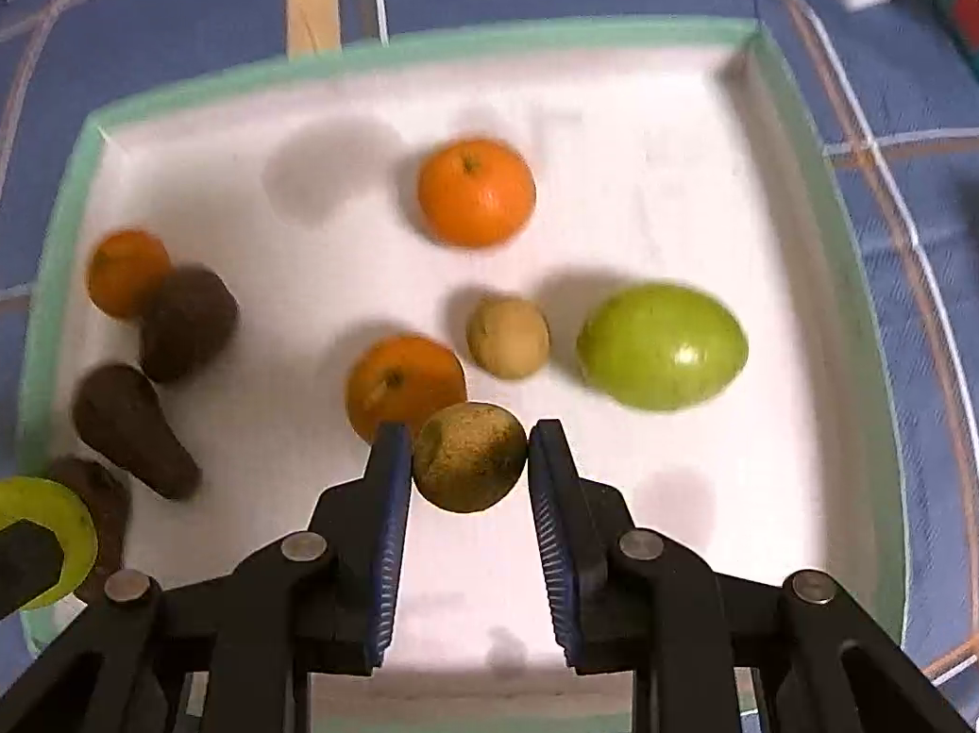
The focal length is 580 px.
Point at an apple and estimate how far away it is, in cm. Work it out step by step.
Position in the image: (656, 345)
Edges: (627, 406), (697, 290)
Span in the image = √((697 − 627)² + (406 − 290)²) = 135 px
Physical span ≈ 3.7 cm
Distance from the camera = focal length × physical span ÷ span in the image = 580 × 3.7 ÷ 135 = 15.9 cm
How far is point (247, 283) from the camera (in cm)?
20.6
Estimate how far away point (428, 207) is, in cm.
18.2
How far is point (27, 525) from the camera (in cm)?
10.6
